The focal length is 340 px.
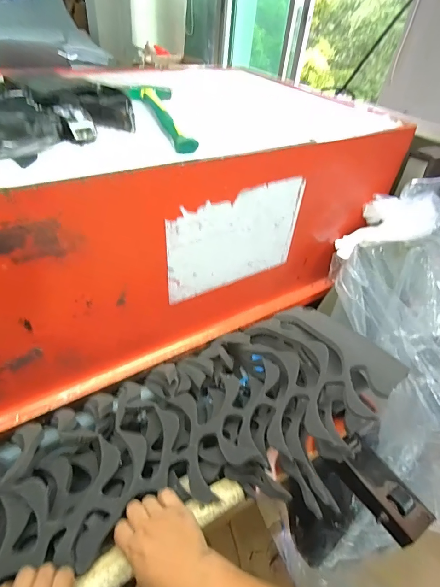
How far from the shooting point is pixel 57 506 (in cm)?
43.3

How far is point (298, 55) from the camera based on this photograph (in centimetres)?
220.0

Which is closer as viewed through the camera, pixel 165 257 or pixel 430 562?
pixel 165 257

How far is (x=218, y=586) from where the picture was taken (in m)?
0.347

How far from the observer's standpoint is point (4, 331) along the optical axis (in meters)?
0.408

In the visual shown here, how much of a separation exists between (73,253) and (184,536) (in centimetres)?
35.5

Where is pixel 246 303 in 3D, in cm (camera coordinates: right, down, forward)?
(5.2, 2.0, 67.4)

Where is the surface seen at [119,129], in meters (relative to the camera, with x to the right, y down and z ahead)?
(-0.143, -0.233, 0.480)

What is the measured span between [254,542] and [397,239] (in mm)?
1145

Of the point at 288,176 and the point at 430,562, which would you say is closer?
the point at 288,176

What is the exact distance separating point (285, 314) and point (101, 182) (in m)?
0.441

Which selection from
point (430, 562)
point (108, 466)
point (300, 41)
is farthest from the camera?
point (300, 41)

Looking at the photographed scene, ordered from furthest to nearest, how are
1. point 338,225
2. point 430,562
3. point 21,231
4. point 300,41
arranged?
1. point 300,41
2. point 430,562
3. point 338,225
4. point 21,231

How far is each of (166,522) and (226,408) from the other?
166mm

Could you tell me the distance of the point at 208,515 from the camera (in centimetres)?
44.5

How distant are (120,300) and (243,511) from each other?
1086mm

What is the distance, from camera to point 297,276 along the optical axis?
70.9 centimetres

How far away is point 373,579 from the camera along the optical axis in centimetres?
119.4

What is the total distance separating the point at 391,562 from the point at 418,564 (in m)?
0.089

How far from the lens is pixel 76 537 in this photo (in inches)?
16.03

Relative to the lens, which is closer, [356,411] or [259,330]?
[356,411]

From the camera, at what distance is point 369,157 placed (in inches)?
24.19

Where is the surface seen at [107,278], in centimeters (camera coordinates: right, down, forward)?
(-14.9, -2.0, 44.5)
